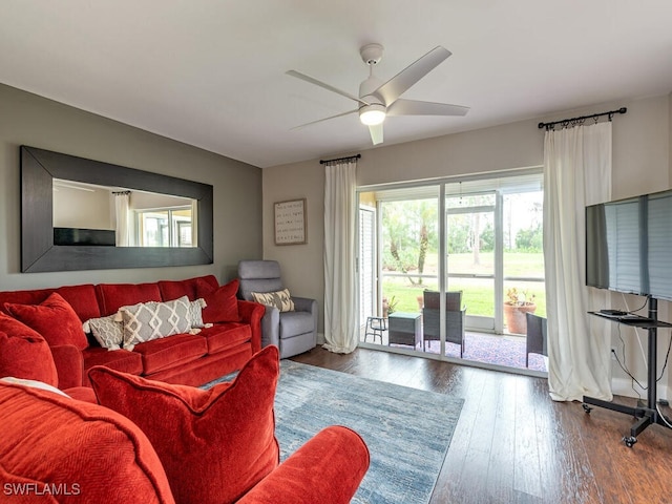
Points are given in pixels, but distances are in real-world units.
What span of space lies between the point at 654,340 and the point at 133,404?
3.15 meters

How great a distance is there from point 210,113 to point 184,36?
1172mm

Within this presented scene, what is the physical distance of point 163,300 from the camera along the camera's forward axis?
3.42 m

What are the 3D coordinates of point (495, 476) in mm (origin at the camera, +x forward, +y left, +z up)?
(1890, -930, -1310)

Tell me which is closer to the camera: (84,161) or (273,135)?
(84,161)

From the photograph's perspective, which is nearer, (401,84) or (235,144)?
(401,84)

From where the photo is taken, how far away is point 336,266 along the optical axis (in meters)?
4.35

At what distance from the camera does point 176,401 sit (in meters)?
0.72

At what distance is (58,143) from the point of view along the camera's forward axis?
289cm

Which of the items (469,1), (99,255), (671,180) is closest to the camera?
(469,1)

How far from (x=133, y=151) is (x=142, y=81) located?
1.18 m

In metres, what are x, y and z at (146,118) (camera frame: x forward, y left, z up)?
(3.24, 1.90, 1.34)

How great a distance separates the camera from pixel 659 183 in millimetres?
2756

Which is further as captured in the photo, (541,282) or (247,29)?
(541,282)

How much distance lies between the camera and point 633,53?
2184mm

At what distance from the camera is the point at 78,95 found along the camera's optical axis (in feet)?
8.99

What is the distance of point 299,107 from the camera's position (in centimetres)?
299

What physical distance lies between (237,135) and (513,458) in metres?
3.87

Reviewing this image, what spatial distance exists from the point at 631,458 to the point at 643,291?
3.59 ft

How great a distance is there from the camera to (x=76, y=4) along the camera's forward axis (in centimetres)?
174

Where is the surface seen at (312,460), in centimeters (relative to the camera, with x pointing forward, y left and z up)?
(88, 6, -57)

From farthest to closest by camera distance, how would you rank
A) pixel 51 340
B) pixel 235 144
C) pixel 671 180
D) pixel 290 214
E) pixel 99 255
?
1. pixel 290 214
2. pixel 235 144
3. pixel 99 255
4. pixel 671 180
5. pixel 51 340

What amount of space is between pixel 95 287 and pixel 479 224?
3.99 m
